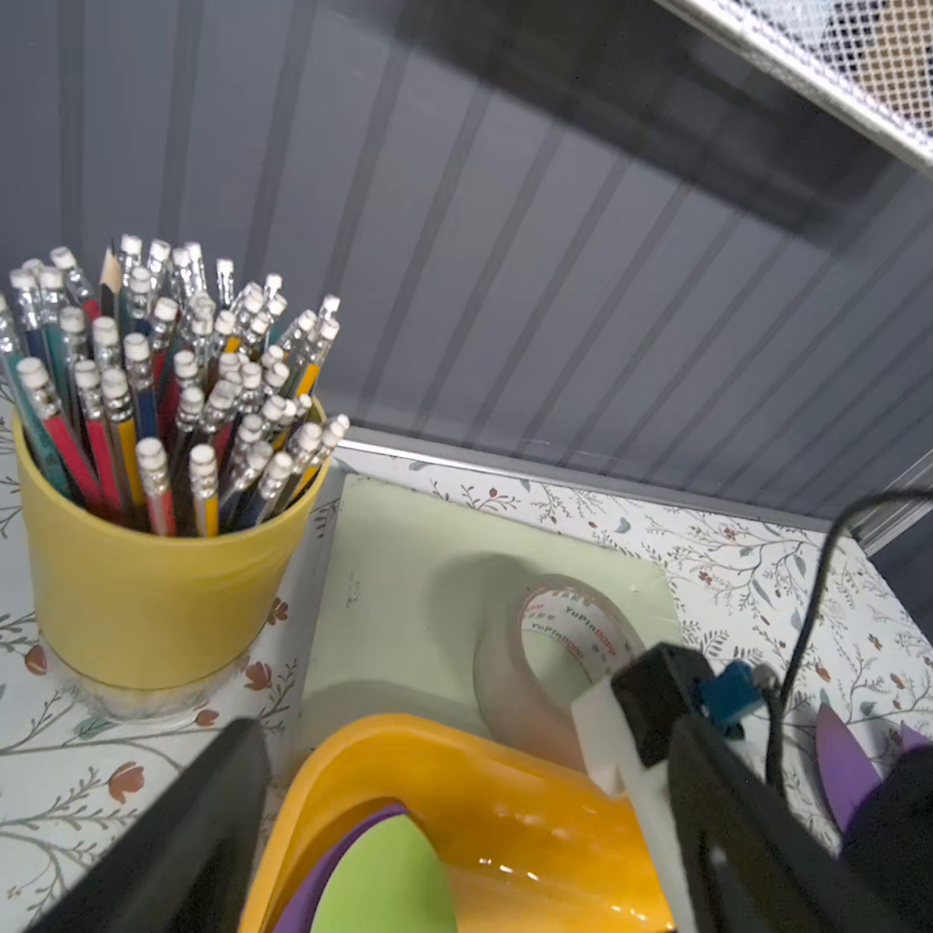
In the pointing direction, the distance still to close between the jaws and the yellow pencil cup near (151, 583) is 0.096 m.
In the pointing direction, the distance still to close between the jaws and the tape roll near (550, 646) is 0.210 m.
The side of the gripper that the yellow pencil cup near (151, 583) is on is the left.
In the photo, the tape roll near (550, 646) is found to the right of the gripper.
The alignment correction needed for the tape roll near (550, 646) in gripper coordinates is 0.057 m right and 0.205 m down.
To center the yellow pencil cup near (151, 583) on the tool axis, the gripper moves 0.112 m left and 0.053 m down.
